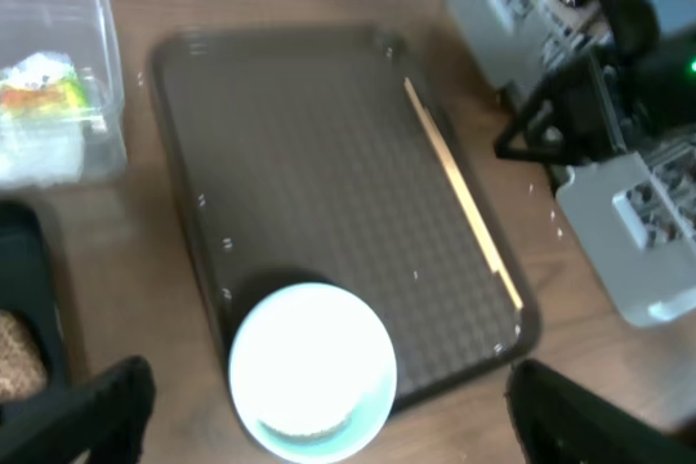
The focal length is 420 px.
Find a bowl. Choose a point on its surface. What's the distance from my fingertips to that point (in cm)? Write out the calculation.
Where the fingertips would meet: at (330, 380), depth ≈ 9.5 cm
Bowl: at (312, 362), depth ≈ 33.1 cm
Ahead = object depth - fingertip depth = 33.1 - 9.5 = 23.6 cm
Right of the fingertips ≈ -1.6 cm
Down from the fingertips ≈ 6.9 cm
Distance = √(ahead² + right² + down²) = √(23.6² + (-1.6)² + 6.9²) = 24.6 cm
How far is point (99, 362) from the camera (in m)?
0.303
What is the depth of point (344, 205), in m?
0.407
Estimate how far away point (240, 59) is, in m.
0.440
